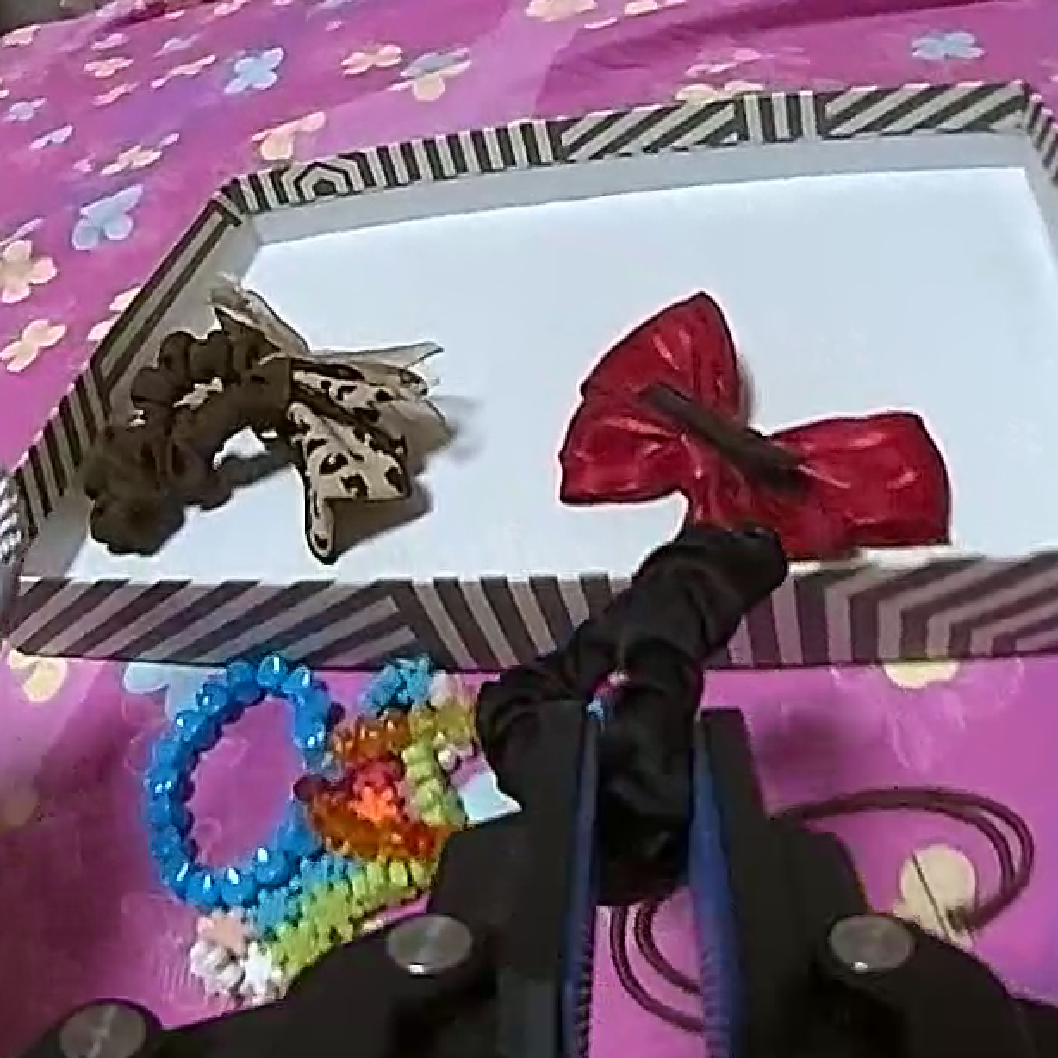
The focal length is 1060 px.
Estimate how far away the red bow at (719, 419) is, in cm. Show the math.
Real size ≈ 10.0 cm
Opposite edges: (583, 386), (946, 476)
Size in the image = √((946 − 583)² + (476 − 386)²) = 374 px
Depth = focal length × real size / size in the image = 1060 × 10.0 / 374 = 28.3 cm
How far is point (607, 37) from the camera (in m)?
0.494
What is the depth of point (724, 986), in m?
0.079
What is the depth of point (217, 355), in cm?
31.5
